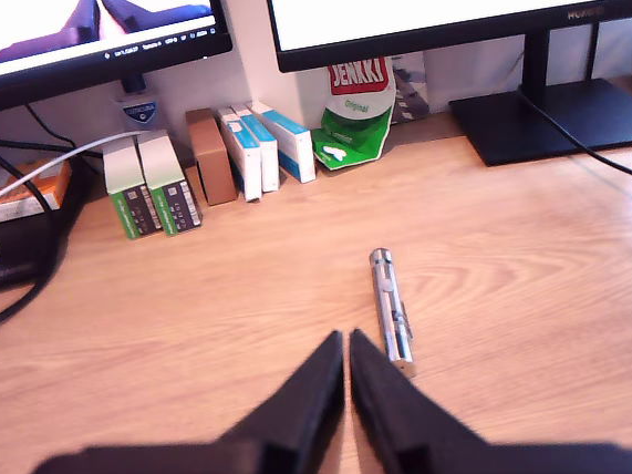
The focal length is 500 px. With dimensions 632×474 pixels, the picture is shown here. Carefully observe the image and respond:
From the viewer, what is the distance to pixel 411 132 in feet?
1.897

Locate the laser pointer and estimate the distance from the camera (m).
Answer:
(393, 313), 0.297 m

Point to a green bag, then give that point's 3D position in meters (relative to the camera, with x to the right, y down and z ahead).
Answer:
[353, 119], at (0.043, -0.134, 0.568)

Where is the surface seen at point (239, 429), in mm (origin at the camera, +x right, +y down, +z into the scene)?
(-13, 32, 85)

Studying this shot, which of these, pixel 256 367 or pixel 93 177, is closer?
pixel 256 367

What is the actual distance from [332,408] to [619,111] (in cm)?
54.3

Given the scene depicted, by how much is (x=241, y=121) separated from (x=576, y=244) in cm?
35.0

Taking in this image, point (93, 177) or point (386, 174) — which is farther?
point (93, 177)

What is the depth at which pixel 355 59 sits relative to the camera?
46.2cm

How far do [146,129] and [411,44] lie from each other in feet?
1.013

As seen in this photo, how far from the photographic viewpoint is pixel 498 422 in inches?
9.61

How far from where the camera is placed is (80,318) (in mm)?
372

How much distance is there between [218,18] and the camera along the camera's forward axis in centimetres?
50.5

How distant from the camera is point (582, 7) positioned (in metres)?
0.432

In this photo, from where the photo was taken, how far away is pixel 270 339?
0.320 m

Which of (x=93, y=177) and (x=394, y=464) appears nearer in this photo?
(x=394, y=464)

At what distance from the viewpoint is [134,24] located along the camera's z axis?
46.7 cm

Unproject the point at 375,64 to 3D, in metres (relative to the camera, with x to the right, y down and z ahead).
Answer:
(0.062, -0.178, 0.518)

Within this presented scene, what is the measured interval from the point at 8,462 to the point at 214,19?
41.3 centimetres
